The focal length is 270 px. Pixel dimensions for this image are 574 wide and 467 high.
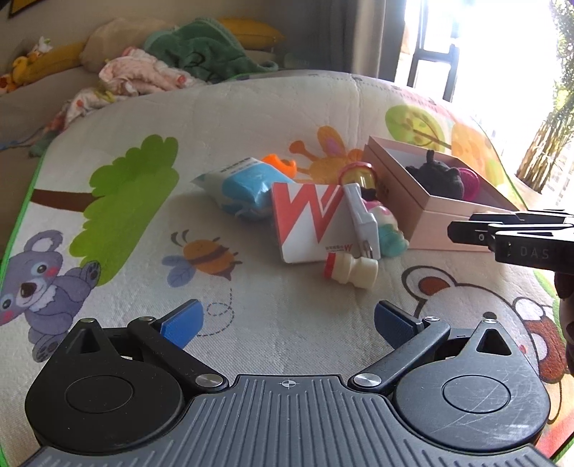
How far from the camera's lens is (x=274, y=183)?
0.837 ft

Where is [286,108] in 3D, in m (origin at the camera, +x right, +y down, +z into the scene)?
(-0.004, -0.222, 0.427)

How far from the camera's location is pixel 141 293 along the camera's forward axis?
7.49 inches

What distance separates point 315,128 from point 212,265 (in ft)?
1.046

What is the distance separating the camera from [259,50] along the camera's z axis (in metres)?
0.871

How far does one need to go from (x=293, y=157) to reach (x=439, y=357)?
0.383 m

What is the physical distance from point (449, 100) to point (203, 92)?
270.2 cm

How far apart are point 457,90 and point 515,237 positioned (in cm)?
294.1

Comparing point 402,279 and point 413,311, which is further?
point 402,279

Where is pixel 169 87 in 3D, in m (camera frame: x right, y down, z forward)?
(-0.360, -0.455, 0.667)

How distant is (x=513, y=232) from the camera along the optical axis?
0.419 feet

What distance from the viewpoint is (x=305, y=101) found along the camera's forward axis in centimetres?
43.7

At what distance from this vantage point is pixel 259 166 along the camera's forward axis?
0.286m

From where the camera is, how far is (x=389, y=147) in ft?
1.332

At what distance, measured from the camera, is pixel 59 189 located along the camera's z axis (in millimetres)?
282

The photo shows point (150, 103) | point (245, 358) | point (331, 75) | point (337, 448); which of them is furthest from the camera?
point (331, 75)

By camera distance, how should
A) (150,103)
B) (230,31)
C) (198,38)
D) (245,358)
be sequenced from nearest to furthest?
(245,358) → (150,103) → (198,38) → (230,31)

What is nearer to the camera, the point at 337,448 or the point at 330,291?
the point at 337,448

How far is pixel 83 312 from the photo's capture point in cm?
16.1

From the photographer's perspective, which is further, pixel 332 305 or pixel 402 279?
pixel 402 279

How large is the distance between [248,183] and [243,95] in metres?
0.249

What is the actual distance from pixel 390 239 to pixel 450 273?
9.2 cm

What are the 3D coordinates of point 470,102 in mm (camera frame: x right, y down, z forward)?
(1822, -1346, 1966)
